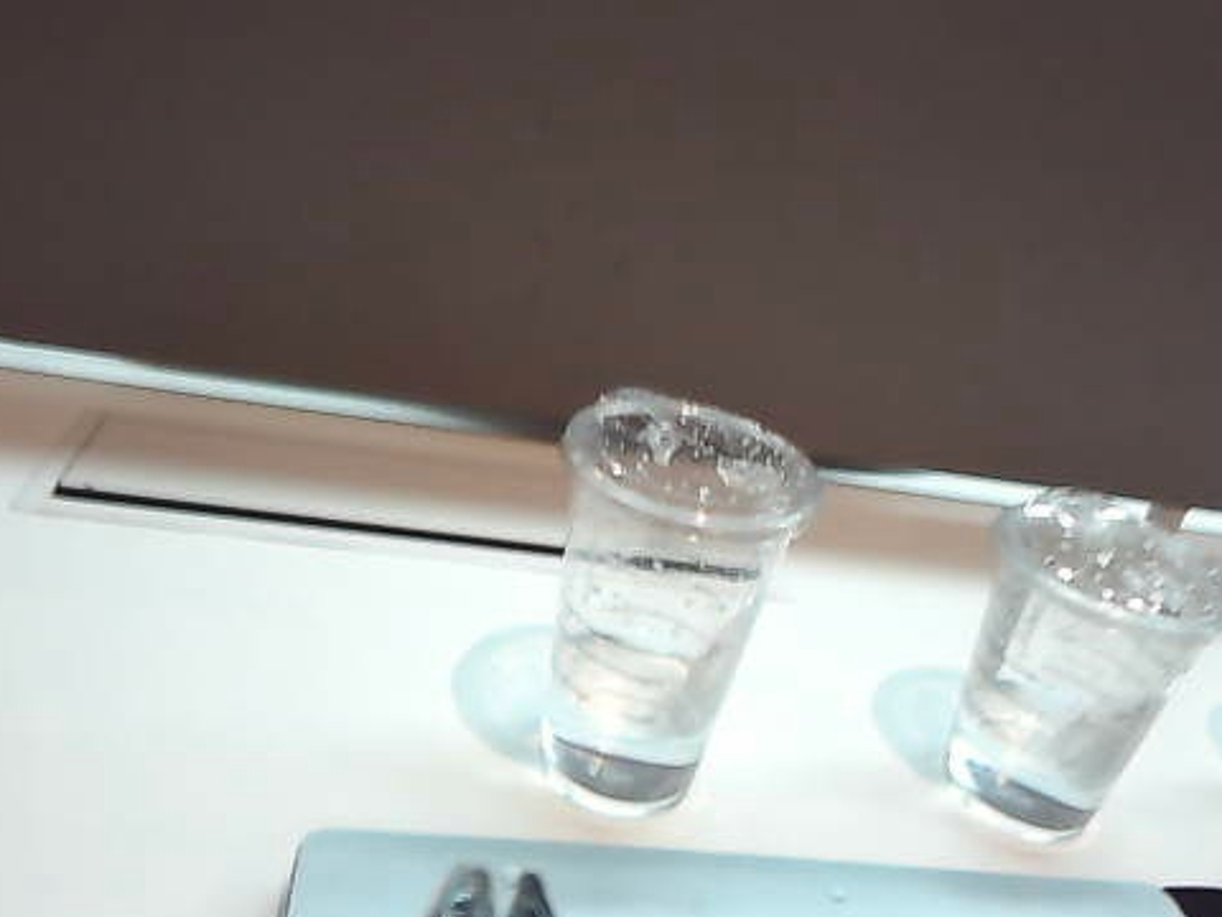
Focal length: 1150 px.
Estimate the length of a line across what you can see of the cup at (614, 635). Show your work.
Real span ≈ 16.4 cm
Opposite edges: (550, 778), (717, 409)
Span in the image = √((717 - 550)² + (778 - 409)²) = 405 px
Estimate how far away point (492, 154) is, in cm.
64.8
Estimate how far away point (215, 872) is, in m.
0.395
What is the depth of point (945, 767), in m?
0.525
